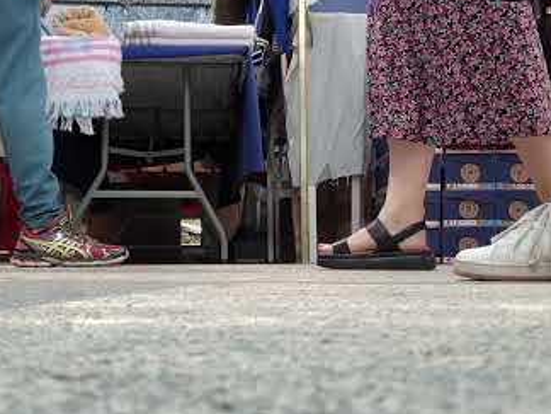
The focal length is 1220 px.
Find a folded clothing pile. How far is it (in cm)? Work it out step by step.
Pixel: (186, 34)
Opposite edges: (123, 33), (254, 36)
Apparent size = √((254 − 123)² + (36 − 33)²) = 131 px
Actual size ≈ 44.0 cm
Depth = focal length × actual size ÷ apparent size = 1220 × 44.0 ÷ 131 = 409.8 cm
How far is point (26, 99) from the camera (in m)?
3.143
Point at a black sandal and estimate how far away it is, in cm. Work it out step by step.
Pixel: (381, 251)
Opposite edges: (318, 258), (429, 249)
Apparent size = √((429 − 318)² + (258 − 249)²) = 111 px
Actual size ≈ 25.2 cm
Depth = focal length × actual size ÷ apparent size = 1220 × 25.2 ÷ 111 = 277.0 cm
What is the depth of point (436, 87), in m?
2.927
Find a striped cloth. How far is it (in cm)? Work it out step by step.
Pixel: (82, 80)
Opposite edges: (77, 38), (90, 135)
Apparent size = √((90 − 77)² + (135 − 38)²) = 98 px
Actual size ≈ 32.8 cm
Depth = focal length × actual size ÷ apparent size = 1220 × 32.8 ÷ 98 = 408.3 cm
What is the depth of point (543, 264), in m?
2.156
